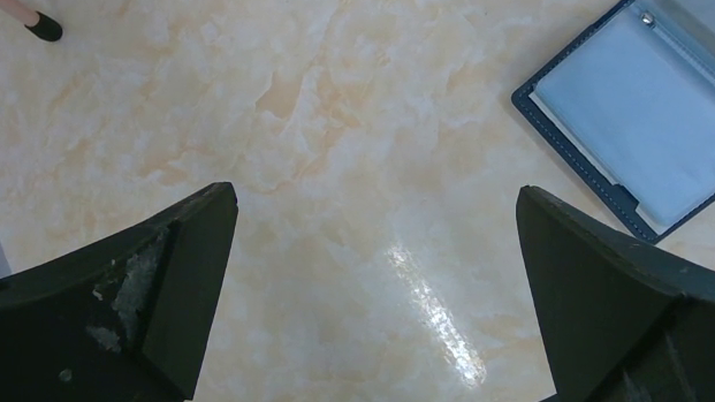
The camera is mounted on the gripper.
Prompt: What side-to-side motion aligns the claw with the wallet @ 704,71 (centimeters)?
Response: My estimate is 16.0 cm to the right.

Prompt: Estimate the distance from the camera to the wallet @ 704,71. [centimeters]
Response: It's roughly 23.8 cm from the lens.

